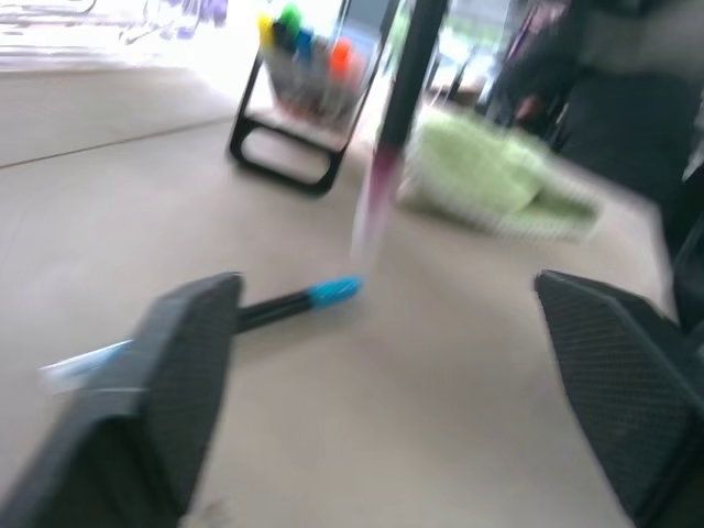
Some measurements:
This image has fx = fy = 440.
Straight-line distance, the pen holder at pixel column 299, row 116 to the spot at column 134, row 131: 11.9 centimetres.
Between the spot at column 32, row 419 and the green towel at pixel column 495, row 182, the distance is 33.3 centimetres.
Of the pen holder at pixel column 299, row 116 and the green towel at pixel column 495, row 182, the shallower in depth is the pen holder.
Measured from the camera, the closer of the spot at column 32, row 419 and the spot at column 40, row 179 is the spot at column 32, row 419.
